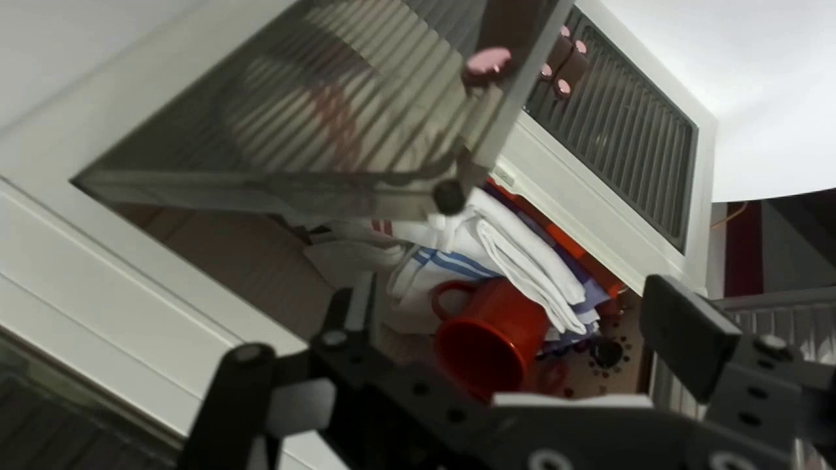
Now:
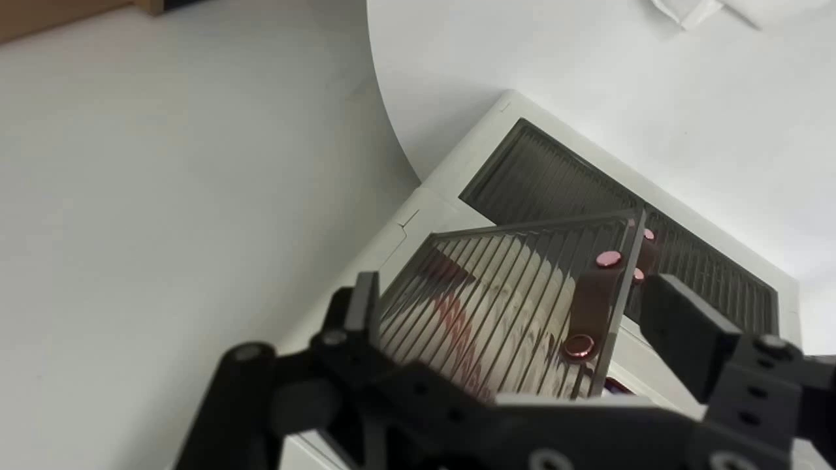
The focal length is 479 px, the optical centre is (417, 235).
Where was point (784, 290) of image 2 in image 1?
[703, 128]
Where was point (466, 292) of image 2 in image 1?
[355, 82]
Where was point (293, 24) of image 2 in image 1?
out of view
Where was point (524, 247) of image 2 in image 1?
[429, 27]
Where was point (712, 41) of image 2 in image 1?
out of view
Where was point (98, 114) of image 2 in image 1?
out of view
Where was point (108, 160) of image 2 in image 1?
out of view
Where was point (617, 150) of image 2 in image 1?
out of view
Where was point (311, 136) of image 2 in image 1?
out of view
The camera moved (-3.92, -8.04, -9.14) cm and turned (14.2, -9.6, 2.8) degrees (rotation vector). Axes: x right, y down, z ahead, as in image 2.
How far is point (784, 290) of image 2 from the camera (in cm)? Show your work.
Match in image 1: (703, 128)
Lens distortion: small
Without the rotation = (703, 128) rotated by (-14.2, 9.6, -2.8) degrees = (811, 226)
Shift in y = 226 - 290 = -64 px
Pixels from centre = 226 - 235 = -9 px
Depth = (focal length × move down - pixels from centre × move ahead) / shift = (479 × (-8.04) - (-9) × (-9.14)) / (-64) = (-3851.16 - 82.26) / (-64) = -3933.42 / (-64) = 61.5 cm
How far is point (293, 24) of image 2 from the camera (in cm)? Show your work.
Match in image 1: out of view, so can't triangulate
Depth by eye ≈ 111.9 cm
